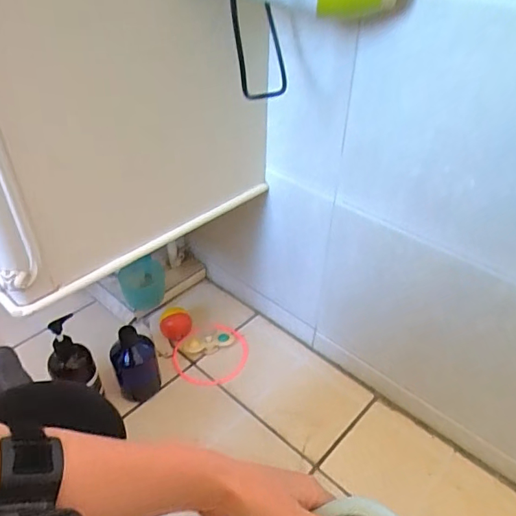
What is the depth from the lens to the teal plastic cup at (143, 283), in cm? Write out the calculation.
Edge pixels: (135, 260), (154, 308)
True size across the line of sight ≈ 11.4 cm
Size in pixels = √((154 − 135)² + (308 − 260)²) = 52 px
Focal length ≈ 470 px
Distance = focal length × true size ÷ size in pixels = 470 × 11.4 ÷ 52 = 103.0 cm
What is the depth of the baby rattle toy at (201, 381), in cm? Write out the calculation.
Edge pixels: (171, 355), (248, 355)
True size across the line of sight ≈ 16.2 cm
Size in pixels = 248 − 171 = 77 px
Distance = focal length × true size ÷ size in pixels = 470 × 16.2 ÷ 77 = 98.9 cm
